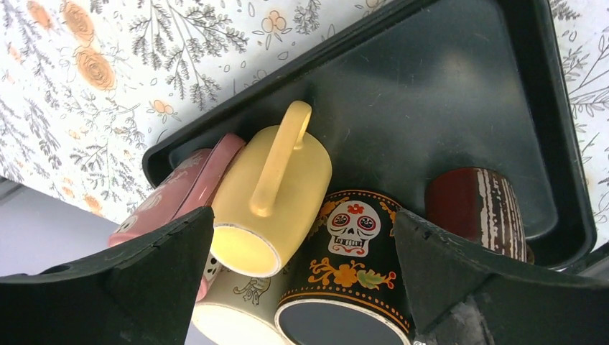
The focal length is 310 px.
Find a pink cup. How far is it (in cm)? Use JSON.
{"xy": [184, 192], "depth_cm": 23.8}
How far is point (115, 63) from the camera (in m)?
0.269
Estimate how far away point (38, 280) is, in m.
0.061
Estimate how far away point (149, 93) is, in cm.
27.9
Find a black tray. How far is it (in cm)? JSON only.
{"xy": [432, 85], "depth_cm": 20.8}
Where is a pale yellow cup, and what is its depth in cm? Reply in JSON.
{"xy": [271, 190], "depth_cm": 19.4}
